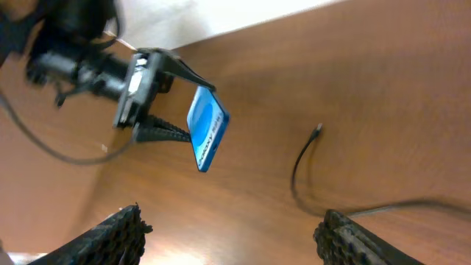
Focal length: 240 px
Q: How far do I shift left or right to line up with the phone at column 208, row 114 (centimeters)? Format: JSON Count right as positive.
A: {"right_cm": -3.1}
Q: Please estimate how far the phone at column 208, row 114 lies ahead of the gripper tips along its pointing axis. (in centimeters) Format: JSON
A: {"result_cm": 19.6}
